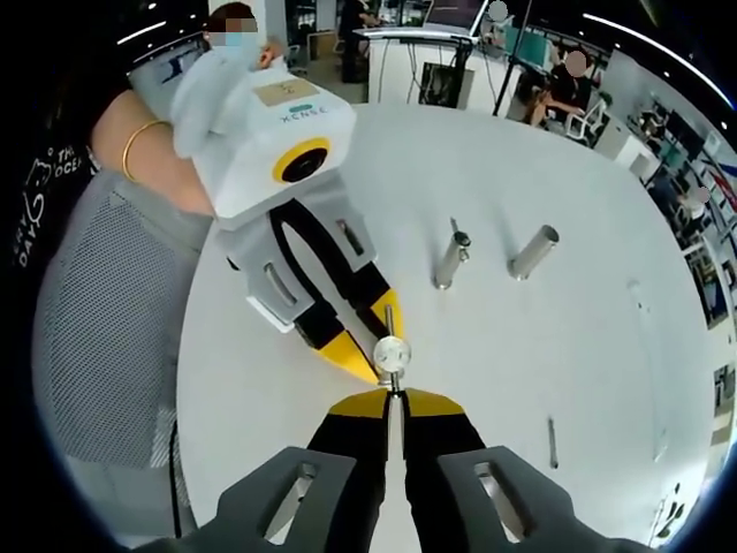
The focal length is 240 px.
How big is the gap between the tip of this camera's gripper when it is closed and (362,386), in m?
0.051

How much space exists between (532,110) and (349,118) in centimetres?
215.5

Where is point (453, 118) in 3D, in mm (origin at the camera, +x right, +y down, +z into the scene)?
(135, -318, 386)

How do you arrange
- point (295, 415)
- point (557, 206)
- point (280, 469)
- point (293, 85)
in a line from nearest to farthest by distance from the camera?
point (280, 469), point (293, 85), point (295, 415), point (557, 206)

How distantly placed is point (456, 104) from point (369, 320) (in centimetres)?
83.6

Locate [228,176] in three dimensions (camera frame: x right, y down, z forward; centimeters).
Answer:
(-5.7, -3.8, 7.0)

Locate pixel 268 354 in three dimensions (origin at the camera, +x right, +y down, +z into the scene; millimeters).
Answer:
(-94, 60, 175)

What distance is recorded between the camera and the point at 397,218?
0.809ft

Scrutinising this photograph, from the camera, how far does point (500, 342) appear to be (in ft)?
0.617

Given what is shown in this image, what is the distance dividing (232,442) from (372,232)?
9.23 inches

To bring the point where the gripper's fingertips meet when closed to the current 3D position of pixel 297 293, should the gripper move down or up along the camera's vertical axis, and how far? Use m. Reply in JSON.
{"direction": "up", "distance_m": 0.055}

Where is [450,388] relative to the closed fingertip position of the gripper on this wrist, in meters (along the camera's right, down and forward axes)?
(0.047, 0.021, 0.044)

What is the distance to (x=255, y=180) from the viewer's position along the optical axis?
80mm

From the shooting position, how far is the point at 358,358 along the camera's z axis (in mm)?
139

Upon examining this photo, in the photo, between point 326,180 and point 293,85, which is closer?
point 293,85

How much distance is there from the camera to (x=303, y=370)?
0.564 ft

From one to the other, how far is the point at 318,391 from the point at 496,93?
2092 millimetres

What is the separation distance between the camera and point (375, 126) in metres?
0.348

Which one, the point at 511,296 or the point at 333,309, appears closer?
the point at 333,309

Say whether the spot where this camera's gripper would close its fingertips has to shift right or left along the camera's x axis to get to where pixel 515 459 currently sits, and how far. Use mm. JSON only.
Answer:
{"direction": "right", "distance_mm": 31}

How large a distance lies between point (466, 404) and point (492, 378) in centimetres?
3.1

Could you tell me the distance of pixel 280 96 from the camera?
67 mm

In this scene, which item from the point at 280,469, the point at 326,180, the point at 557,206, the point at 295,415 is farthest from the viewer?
the point at 557,206

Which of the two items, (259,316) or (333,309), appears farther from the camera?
(259,316)

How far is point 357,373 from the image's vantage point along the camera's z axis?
138 millimetres

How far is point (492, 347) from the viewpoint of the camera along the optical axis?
186 millimetres

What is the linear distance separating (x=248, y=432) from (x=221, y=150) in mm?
191
